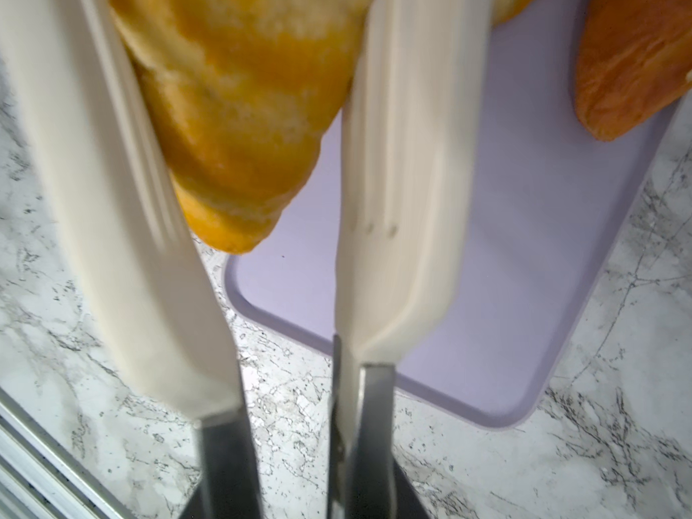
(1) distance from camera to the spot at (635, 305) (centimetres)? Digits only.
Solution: 29.2
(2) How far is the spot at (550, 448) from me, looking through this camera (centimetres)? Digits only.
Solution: 29.9
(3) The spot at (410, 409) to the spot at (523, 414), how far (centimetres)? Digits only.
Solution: 8.6
